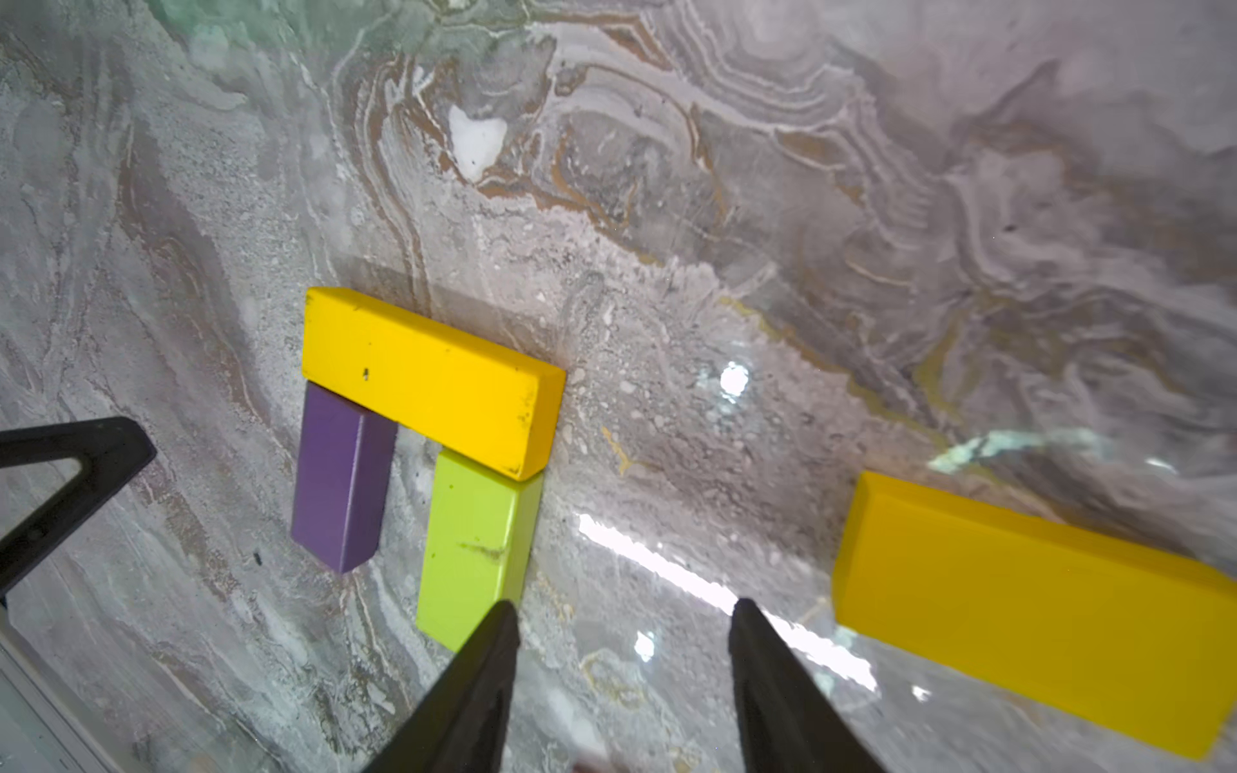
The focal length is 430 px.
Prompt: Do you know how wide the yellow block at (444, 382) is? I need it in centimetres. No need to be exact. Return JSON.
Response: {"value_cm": 3}

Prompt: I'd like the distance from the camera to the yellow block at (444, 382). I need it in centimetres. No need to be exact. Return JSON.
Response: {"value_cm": 13}

